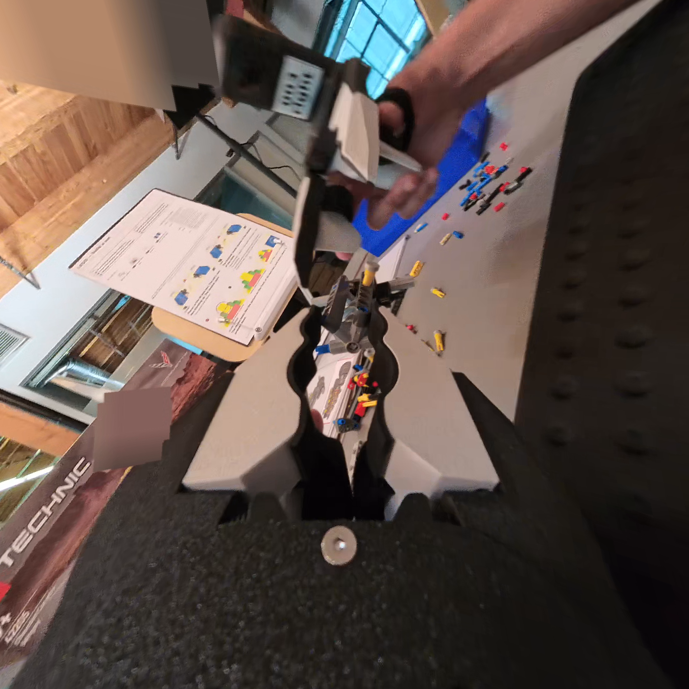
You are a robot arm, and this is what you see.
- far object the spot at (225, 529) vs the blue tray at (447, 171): blue tray at (447, 171)
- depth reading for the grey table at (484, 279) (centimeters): 25.9
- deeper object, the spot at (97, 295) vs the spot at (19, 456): spot at (19, 456)
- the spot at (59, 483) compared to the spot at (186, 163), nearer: spot at (59, 483)
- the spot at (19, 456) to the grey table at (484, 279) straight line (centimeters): 601.4
